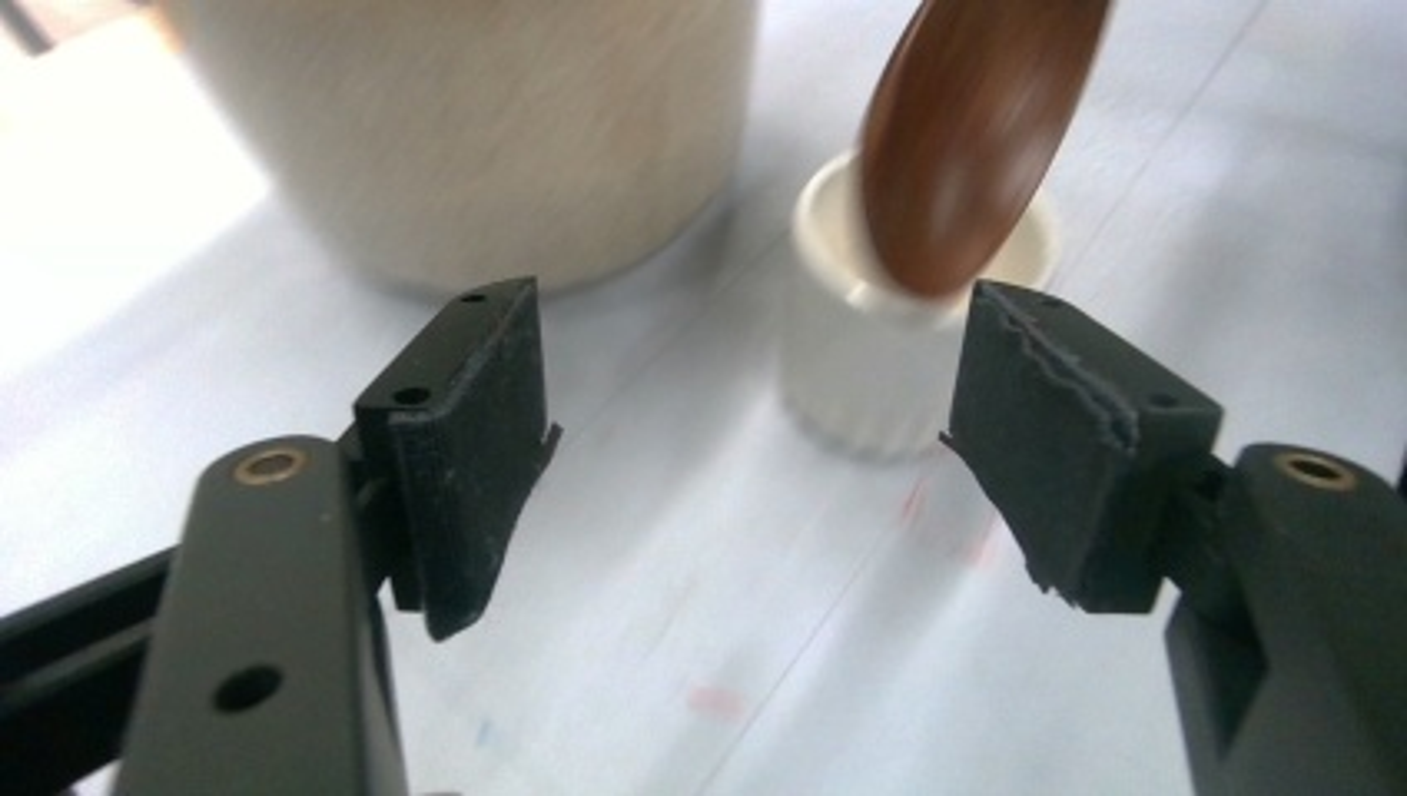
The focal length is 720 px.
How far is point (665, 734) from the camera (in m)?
0.178
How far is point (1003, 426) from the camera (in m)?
0.103
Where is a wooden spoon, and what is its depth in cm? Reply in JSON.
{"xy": [980, 91], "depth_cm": 13.7}
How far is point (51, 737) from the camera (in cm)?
6.1
